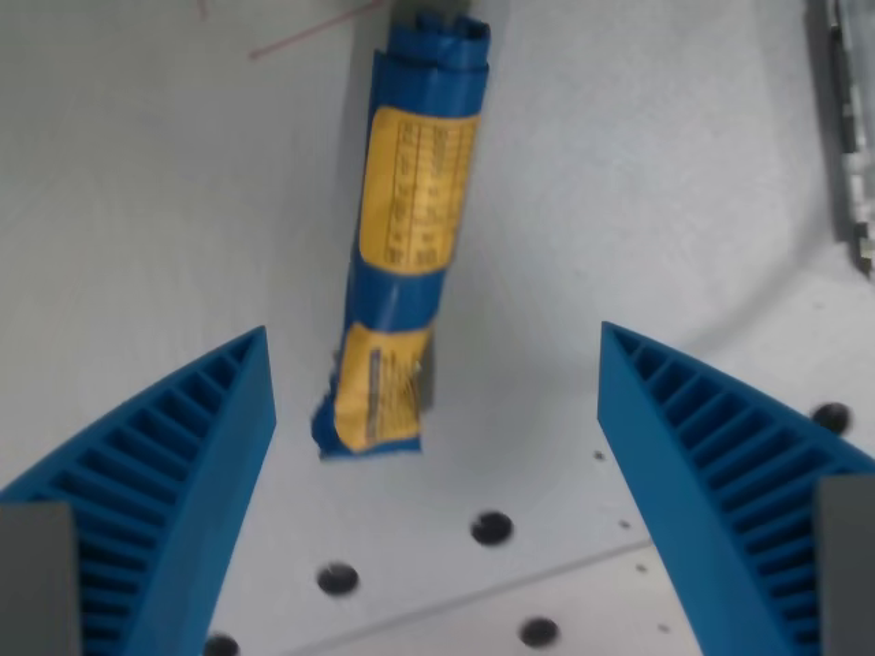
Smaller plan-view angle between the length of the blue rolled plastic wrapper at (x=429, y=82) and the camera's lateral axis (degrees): 81 deg
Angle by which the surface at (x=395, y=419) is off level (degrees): 26 deg
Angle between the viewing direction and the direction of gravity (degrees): 25 deg
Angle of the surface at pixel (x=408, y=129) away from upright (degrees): 67 deg
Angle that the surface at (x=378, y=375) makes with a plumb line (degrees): 83 deg
